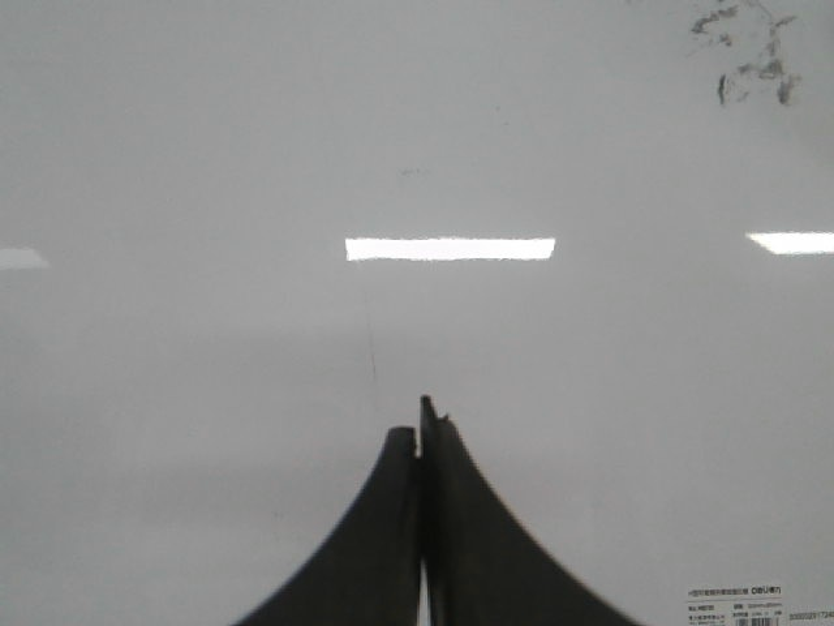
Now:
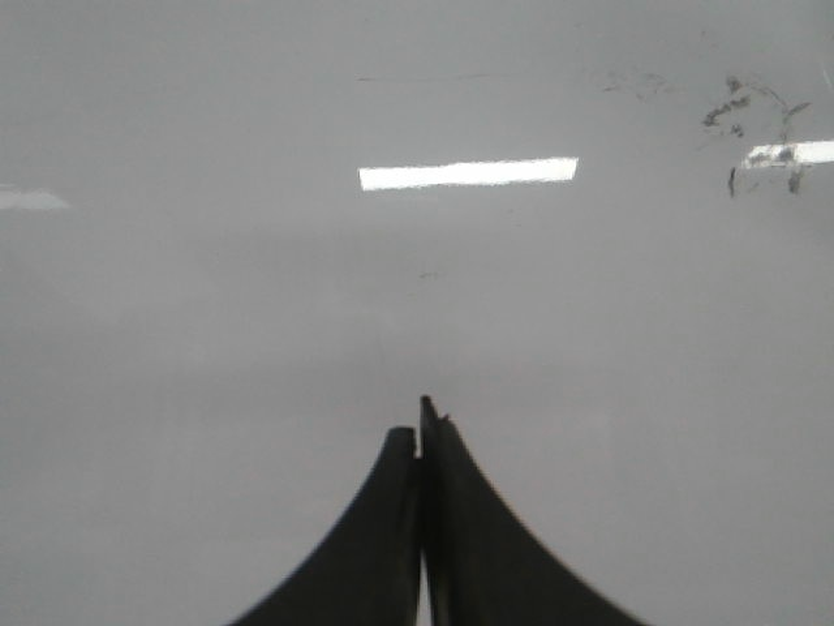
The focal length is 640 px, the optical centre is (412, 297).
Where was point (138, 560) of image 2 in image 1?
[71, 486]
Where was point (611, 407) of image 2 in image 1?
[600, 327]
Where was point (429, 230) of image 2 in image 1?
[412, 125]
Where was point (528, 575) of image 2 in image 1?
on the gripper
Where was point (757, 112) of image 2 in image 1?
[745, 23]
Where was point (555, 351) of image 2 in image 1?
[541, 261]
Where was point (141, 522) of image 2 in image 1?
[78, 440]
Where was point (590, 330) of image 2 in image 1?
[578, 240]
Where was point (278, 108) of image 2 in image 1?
out of view
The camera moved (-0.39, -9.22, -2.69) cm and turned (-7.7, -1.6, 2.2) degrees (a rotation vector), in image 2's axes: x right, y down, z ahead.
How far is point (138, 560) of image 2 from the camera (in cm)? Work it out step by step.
In image 1: (71, 486)
Lens distortion: small
With the camera's turn undone = (71, 486) rotated by (7.7, 1.6, -2.2) degrees = (109, 405)
Disparity in y = 405 - 560 = -155 px
Pixels from centre = 405 - 297 = 108 px
Depth = (focal length * move down - pixels from centre * move ahead) / disparity = (640 * (-9.22) - 108 * (-2.69)) / (-155) = (-5900.8 - (-290.52)) / (-155) = -5610.28 / (-155) = 36.2 cm
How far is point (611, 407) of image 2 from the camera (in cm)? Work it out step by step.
In image 1: (600, 327)
Lens distortion: small
With the camera's turn undone = (600, 327) rotated by (7.7, 1.6, -2.2) degrees = (620, 233)
Disparity in y = 233 - 407 = -174 px
Pixels from centre = 233 - 297 = -64 px
Depth = (focal length * move down - pixels from centre * move ahead) / disparity = (640 * (-9.22) - (-64) * (-2.69)) / (-174) = (-5900.8 - 172.16) / (-174) = -6072.96 / (-174) = 34.9 cm
